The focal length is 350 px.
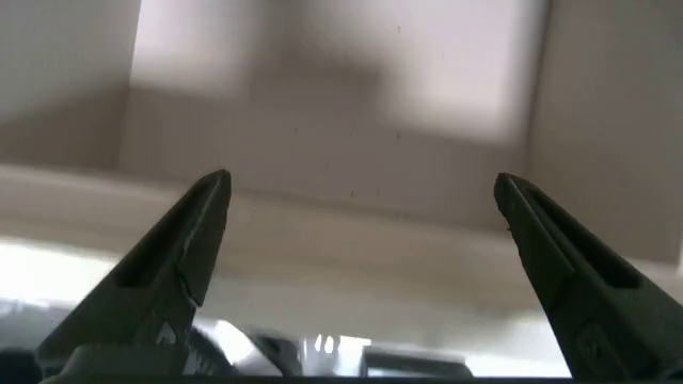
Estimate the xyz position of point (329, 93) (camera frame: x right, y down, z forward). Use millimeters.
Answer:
(-9, -75, 268)

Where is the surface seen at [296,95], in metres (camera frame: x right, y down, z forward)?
(-0.034, -0.073, 0.268)

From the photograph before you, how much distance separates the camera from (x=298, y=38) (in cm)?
26.3

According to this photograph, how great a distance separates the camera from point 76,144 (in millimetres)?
216

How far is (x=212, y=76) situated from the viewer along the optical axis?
264 mm

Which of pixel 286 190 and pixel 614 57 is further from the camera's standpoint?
pixel 286 190

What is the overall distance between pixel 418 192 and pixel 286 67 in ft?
0.46

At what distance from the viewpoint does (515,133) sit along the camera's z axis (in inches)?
10.69

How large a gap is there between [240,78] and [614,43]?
242 mm

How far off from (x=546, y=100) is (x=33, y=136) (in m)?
0.32

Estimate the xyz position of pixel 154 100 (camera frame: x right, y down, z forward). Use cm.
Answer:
(-14.0, -6.8, 26.2)

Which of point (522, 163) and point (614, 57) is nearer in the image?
point (614, 57)

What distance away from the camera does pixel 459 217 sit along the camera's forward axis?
0.28 m

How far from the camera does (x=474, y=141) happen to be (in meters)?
0.27

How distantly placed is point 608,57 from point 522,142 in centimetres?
8.2

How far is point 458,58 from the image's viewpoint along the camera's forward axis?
0.27 metres

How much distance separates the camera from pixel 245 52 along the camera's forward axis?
263 mm

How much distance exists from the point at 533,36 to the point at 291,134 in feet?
0.65

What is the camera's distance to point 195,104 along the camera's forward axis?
0.868 feet

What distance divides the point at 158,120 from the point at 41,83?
0.266 ft
